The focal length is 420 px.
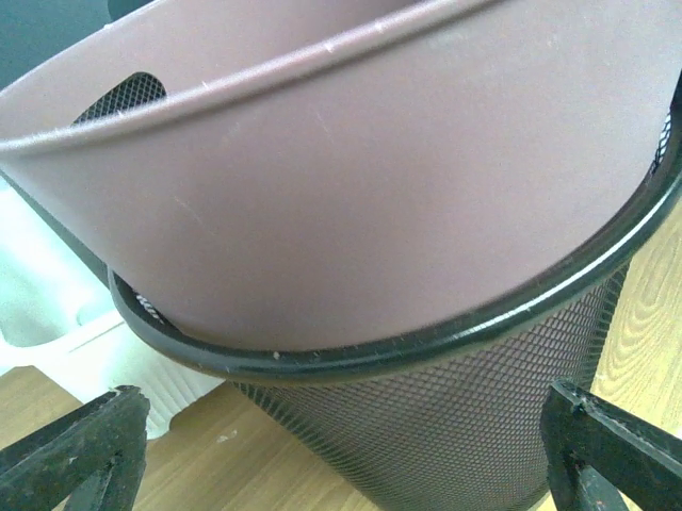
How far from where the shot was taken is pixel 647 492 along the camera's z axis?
6.3cm

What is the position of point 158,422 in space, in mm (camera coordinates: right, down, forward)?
(-159, 142, 364)

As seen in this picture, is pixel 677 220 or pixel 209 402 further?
pixel 677 220

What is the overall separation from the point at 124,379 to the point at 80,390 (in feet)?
0.093

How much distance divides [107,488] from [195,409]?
0.343 m

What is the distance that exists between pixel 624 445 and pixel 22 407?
522 millimetres

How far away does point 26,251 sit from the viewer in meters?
0.432

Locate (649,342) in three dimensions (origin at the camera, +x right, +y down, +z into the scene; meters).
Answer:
(0.303, 0.080, 0.404)

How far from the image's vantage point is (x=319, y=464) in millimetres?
346

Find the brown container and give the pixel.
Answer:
[352, 202]

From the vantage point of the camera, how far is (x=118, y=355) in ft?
0.939

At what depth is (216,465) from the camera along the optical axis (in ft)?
1.163

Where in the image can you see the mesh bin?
(448,426)

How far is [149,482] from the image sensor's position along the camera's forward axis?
34.8cm

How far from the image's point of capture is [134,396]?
90 mm

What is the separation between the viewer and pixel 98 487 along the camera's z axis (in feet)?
0.264

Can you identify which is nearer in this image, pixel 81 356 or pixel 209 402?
pixel 81 356

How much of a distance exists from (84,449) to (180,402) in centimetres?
32.5
